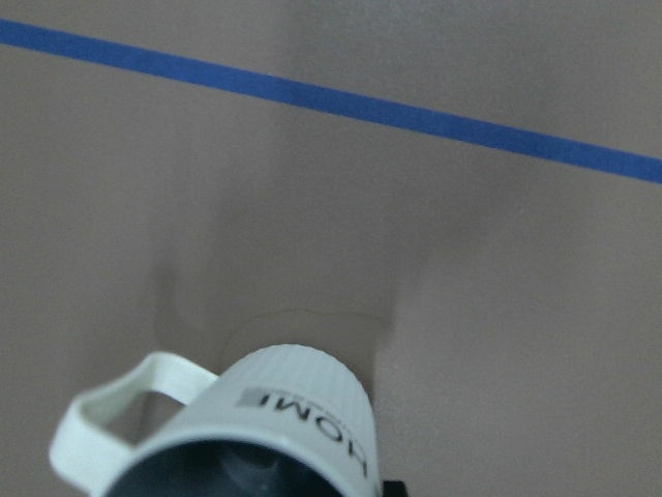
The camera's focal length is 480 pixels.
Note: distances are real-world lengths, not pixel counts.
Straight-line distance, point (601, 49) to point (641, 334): five inches.
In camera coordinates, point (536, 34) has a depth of eight inches.
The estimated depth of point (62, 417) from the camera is nine inches.
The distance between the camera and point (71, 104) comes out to eight inches.
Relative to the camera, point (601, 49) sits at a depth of eight inches.
